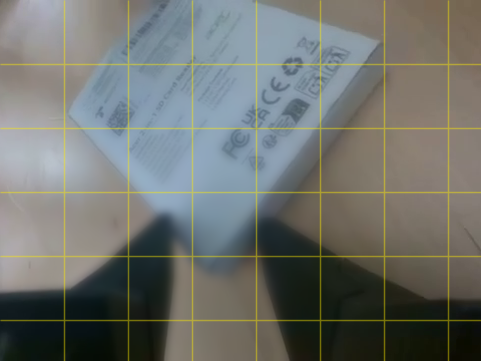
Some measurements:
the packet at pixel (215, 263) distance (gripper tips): 12 mm
